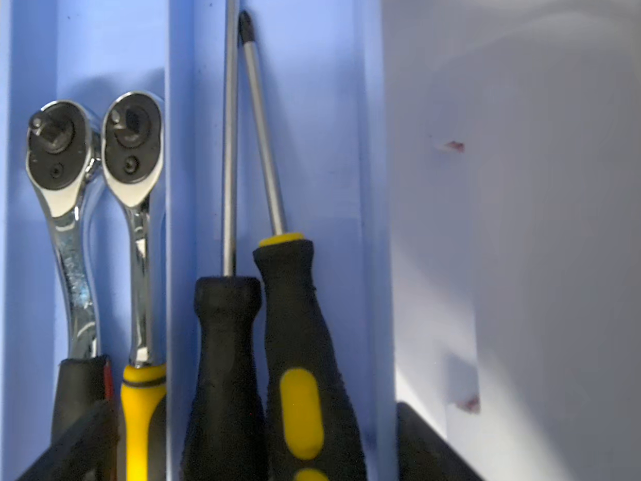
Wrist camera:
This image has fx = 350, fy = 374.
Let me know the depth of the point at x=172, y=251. That's 3.9 inches.
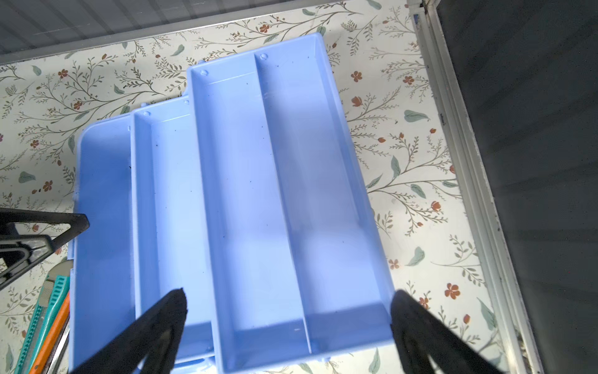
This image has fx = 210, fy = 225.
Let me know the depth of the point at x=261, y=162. That's 7.3 inches.
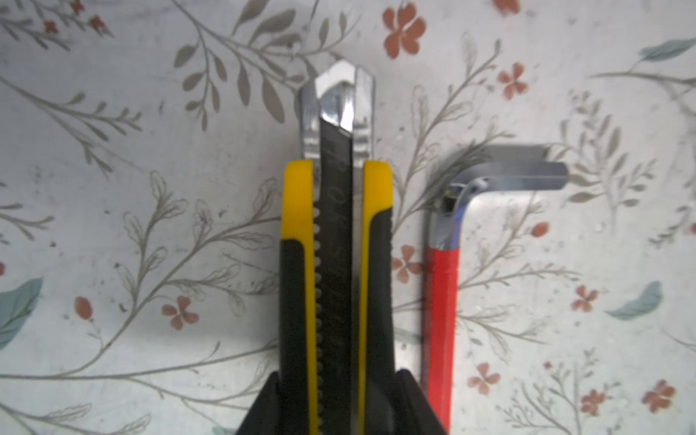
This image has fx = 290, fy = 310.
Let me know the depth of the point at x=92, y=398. That's 4.1 inches.
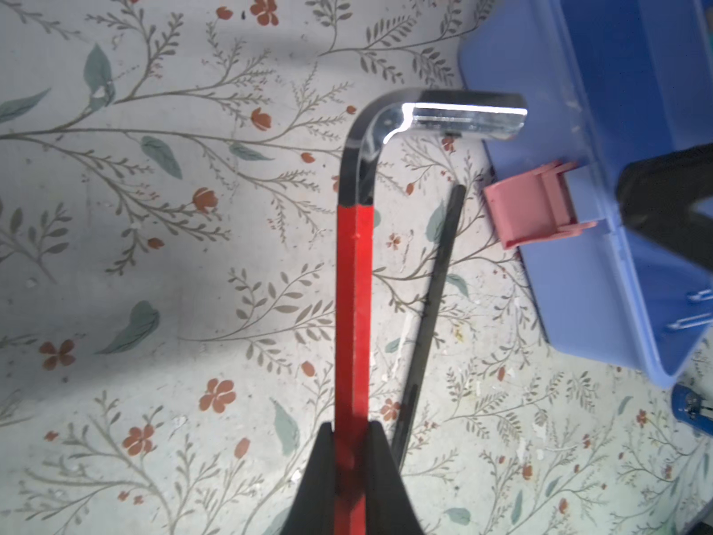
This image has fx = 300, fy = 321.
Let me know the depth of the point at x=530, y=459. That's 9.8 inches.
